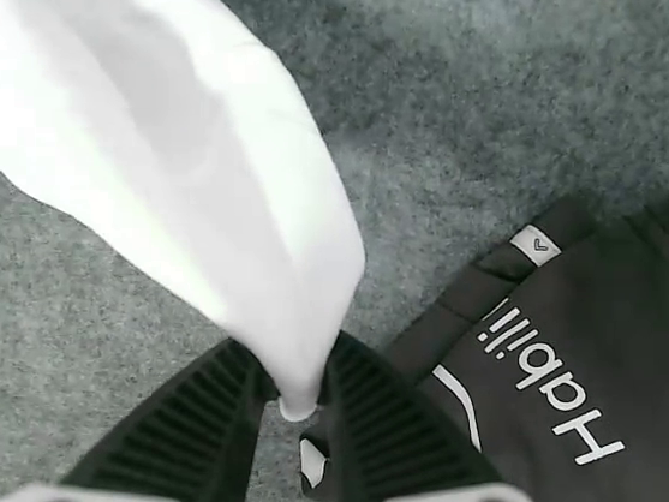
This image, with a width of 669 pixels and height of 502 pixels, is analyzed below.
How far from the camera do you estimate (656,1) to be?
0.612 ft

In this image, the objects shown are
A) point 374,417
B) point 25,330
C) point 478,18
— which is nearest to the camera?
point 374,417

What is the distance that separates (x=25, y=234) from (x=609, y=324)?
21.4 cm

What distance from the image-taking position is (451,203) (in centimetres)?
20.8

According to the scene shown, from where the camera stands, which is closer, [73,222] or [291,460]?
[73,222]

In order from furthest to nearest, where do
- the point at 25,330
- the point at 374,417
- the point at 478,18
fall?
the point at 25,330 > the point at 478,18 > the point at 374,417

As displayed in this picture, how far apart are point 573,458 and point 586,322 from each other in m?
0.052

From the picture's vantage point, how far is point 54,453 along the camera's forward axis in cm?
23.9

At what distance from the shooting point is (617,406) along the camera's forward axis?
198 mm

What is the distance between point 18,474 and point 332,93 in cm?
21.5

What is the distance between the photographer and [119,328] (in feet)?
0.718

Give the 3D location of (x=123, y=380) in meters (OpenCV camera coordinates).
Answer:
(-0.089, 0.054, 0.228)

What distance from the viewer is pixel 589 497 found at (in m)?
0.206

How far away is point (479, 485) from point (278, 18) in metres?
0.156

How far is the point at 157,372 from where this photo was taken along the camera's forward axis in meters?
0.227

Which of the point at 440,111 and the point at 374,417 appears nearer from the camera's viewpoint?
the point at 374,417

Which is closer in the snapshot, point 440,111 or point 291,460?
point 440,111

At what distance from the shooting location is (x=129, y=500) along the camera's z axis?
0.073 meters

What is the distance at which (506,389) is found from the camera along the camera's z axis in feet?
0.656

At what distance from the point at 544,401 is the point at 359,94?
0.129 meters

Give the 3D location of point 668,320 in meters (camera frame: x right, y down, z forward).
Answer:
(0.112, 0.023, 0.187)

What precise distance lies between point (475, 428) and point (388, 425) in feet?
0.390

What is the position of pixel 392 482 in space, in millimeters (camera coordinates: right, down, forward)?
(9, 35, 83)
